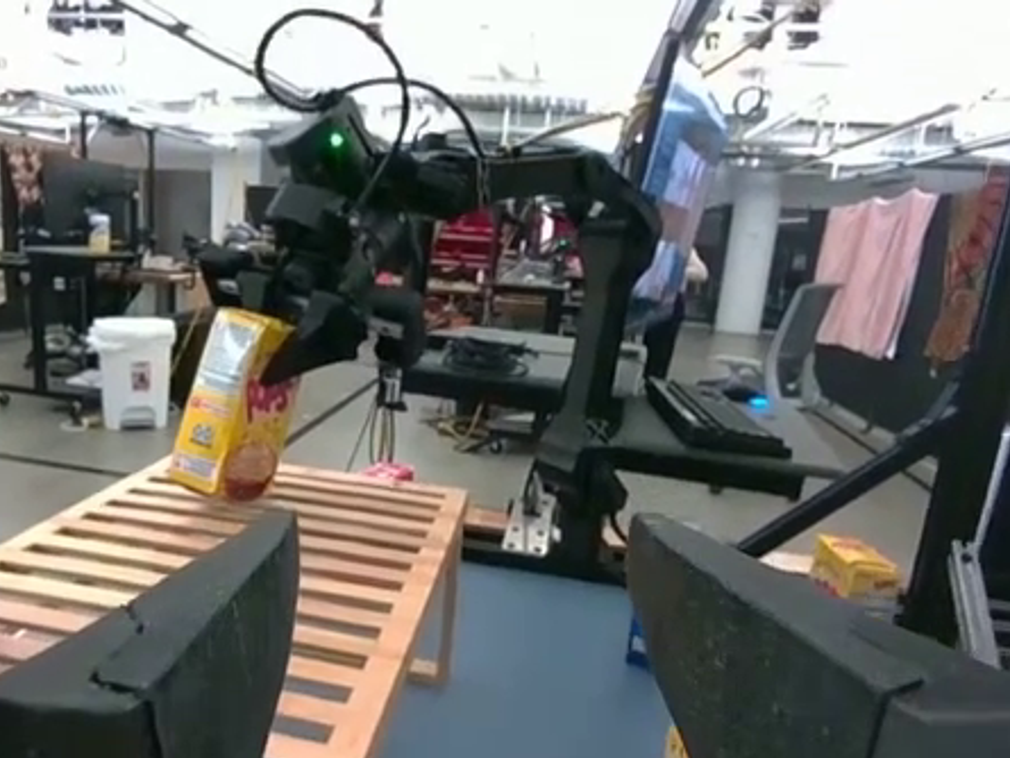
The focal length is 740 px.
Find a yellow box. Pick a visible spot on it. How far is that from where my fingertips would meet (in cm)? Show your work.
Where the fingertips would meet: pixel (467, 544), depth ≈ 11.0 cm
Yellow box: pixel (239, 409), depth ≈ 49.1 cm
Ahead = object depth − fingertip depth = 49.1 − 11.0 = 38.1 cm
Right of the fingertips ≈ -11.7 cm
Down from the fingertips ≈ -2.3 cm
Total distance = √(ahead² + right² + down²) = √(38.1² + (-11.7)² + (-2.3)²) = 39.9 cm
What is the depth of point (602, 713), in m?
0.592
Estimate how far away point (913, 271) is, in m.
4.664
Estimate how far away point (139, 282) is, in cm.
458.4
